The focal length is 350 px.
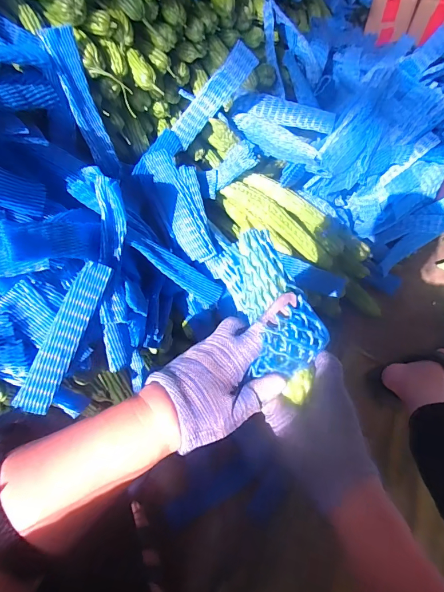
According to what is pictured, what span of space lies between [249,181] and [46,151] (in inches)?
16.63

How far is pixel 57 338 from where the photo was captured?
1.773ft

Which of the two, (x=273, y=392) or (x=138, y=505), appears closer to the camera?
(x=273, y=392)

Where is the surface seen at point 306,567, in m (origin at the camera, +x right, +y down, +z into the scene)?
(0.147, 0.471, 0.608)

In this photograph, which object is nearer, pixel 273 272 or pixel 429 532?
pixel 273 272

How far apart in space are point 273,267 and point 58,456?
0.800ft

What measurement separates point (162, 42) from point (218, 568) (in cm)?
102.4

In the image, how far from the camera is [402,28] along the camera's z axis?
1378 millimetres

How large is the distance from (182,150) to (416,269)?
73.7 cm

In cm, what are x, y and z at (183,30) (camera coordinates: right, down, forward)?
(-8.4, -57.4, 75.8)

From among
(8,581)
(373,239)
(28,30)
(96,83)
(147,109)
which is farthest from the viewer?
(373,239)

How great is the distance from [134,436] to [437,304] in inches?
37.02

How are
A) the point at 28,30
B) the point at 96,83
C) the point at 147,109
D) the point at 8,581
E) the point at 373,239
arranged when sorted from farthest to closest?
the point at 373,239 > the point at 147,109 > the point at 96,83 > the point at 28,30 > the point at 8,581

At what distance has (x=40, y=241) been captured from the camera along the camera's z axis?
0.475 m

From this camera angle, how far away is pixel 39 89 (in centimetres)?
60.2

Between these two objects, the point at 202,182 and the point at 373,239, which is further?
the point at 373,239

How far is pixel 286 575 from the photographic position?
0.606 metres

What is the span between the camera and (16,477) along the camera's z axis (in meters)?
0.258

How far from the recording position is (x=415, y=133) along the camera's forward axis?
908 mm

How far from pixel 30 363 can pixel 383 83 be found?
2.959 feet

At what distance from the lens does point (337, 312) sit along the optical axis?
0.897 meters

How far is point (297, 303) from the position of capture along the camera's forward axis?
0.327m

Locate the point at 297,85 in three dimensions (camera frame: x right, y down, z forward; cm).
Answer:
(19.6, -54.9, 91.3)
